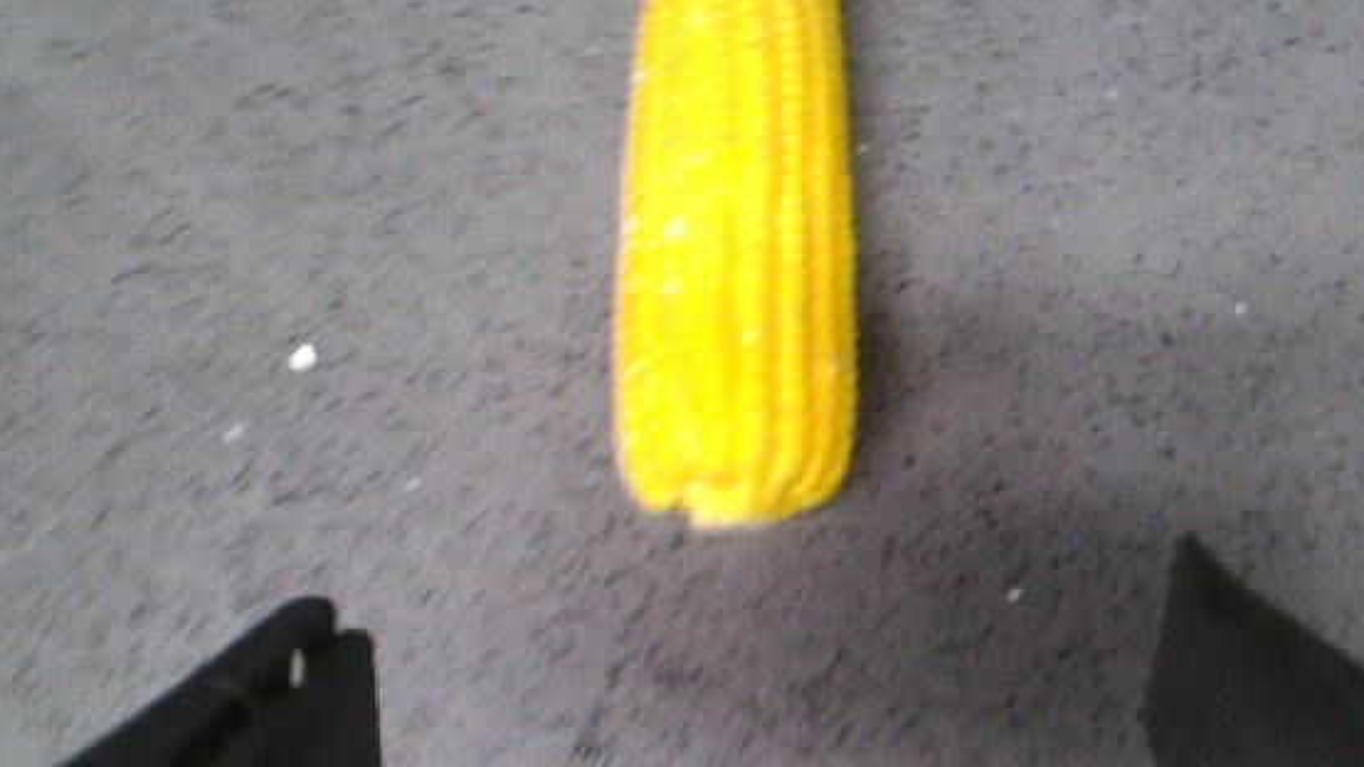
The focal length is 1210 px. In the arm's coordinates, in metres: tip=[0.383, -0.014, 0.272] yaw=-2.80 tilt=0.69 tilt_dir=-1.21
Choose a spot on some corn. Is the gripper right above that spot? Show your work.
Corn: pixel (733, 274)
Spot straight below the gripper: (778, 723)
Gap right in the image: about -0.006 m
Gap up in the image: about 0.087 m
Image right, in the arm's axes = (cos(yaw), sin(yaw)) = (cos(-2.80), sin(-2.80)) = (-0.942, -0.335)
Image up, in the arm's axes = (-sin(yaw), cos(yaw)) = (0.335, -0.942)
Move = gap right * image right + gap up * image up = -0.006 * (-0.942, -0.335) + 0.087 * (0.335, -0.942) = (0.035, -0.080) m
Goal = tip + move = (0.383, -0.014) + (0.035, -0.080) = (0.418, -0.094) m
Length of the move = sqrt(0.035^2 + (-0.080)^2) = 0.087 m
Lined up (within 0.02 m)? 0.087 >= 0.02, so no
